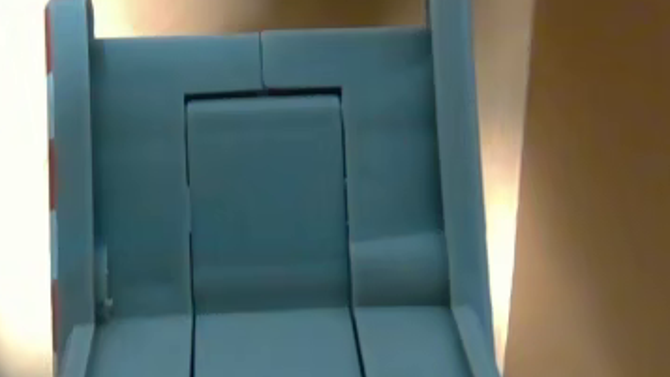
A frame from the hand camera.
1. Guess how far the point at column 246, row 306 is from the lens.
roughly 0.07 m
2. Please compare the point at column 173, row 119 and the point at column 29, row 156 and say which is nearer to the camera.
the point at column 173, row 119
3. Compute the depth of the point at column 111, row 2 in camera coordinates.
roughly 0.17 m
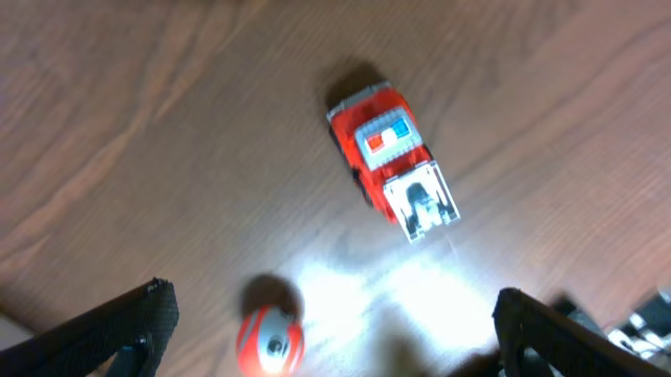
4. Guess how far the point at column 284, row 25 is from the lens.
roughly 0.27 m
5. Compute the depth of the point at column 45, row 293 in camera coordinates.
roughly 0.31 m
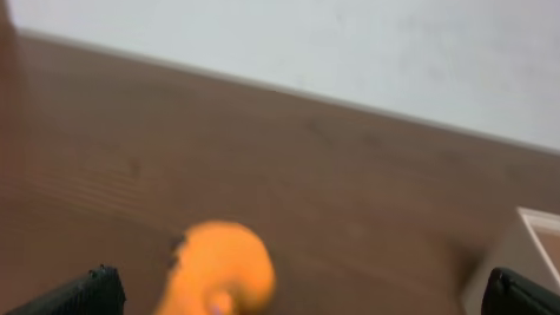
6. Guess how far the point at column 297, row 17 is from the lens.
roughly 0.55 m
7. Compute the depth of the point at column 316, row 279 in camera coordinates.
roughly 0.31 m
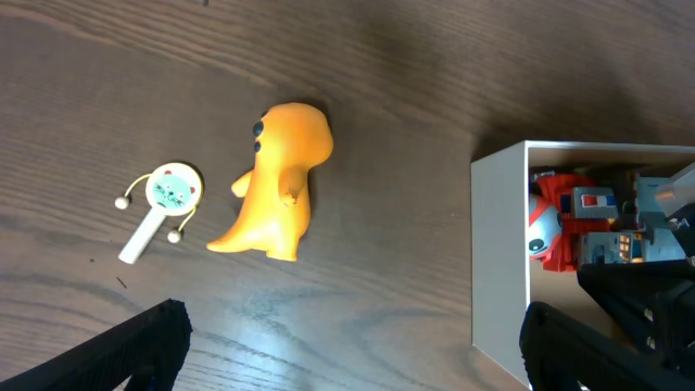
8. Guess how far the point at column 343, row 46 is from the lens.
roughly 0.37 m
9. Compute the depth of the point at column 15, row 144 in camera coordinates.
roughly 0.33 m
